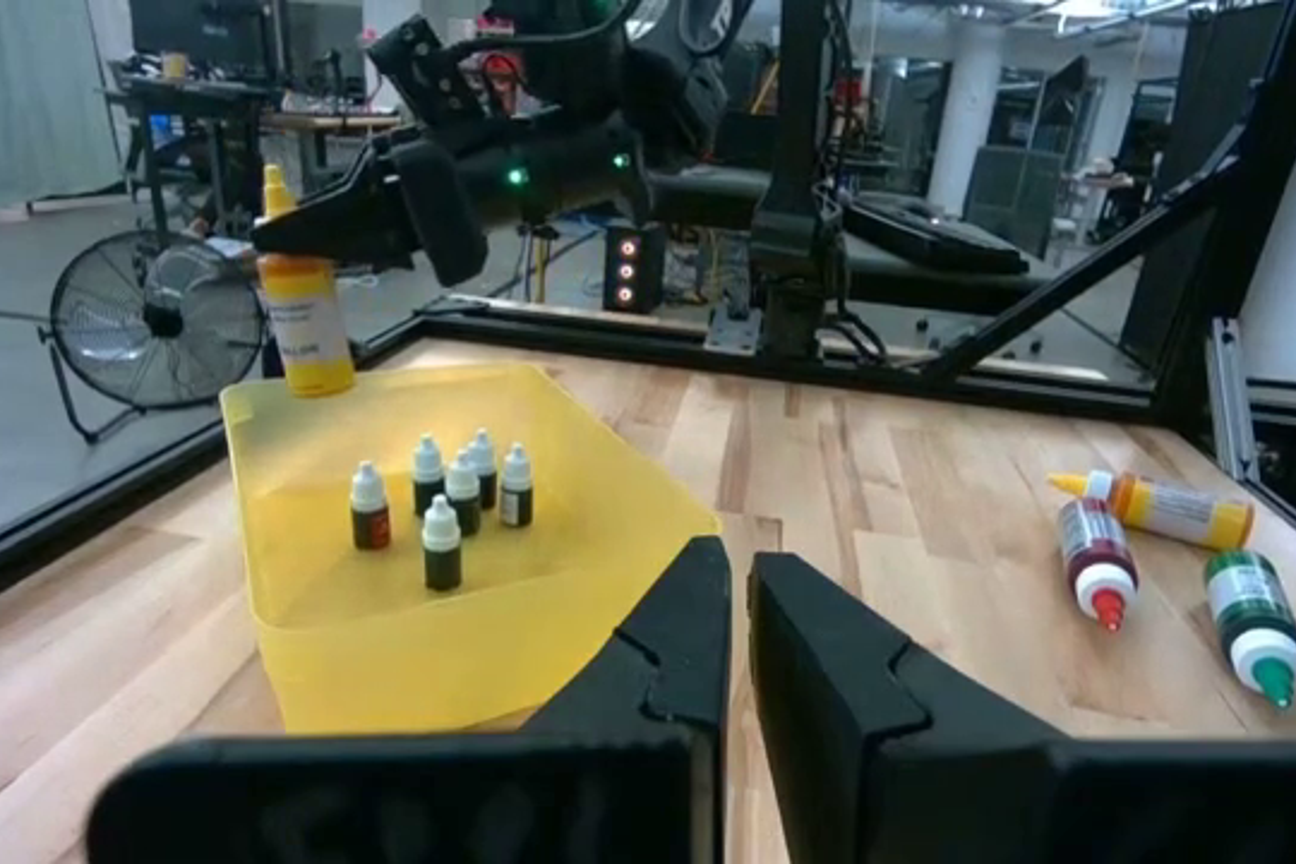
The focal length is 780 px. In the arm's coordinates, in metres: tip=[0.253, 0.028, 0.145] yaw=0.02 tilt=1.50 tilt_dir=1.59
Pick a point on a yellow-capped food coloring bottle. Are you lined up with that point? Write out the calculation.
Yellow-capped food coloring bottle: pixel (306, 313)
Going straight down, the gripper lands: below the picture
Offset right in the picture ~ -0.207 m
Offset up in the picture ~ 0.315 m
Picture right, in the arm's axes = (cos(yaw), sin(yaw)) = (cos(0.02), sin(0.02)) = (1.000, 0.020)
Picture up, in the arm's axes = (-sin(yaw), cos(yaw)) = (-0.020, 1.000)
Move = offset right * picture right + offset up * picture up = -0.207 * (1.000, 0.020) + 0.315 * (-0.020, 1.000) = (-0.213, 0.311) m
New position = tip + move = (0.253, 0.028) + (-0.213, 0.311) = (0.040, 0.339) m
Length of the move = sqrt((-0.213)**2 + 0.311**2) = 0.377 m
Lined up (within 0.02 m)? 0.377 >= 0.02, so no
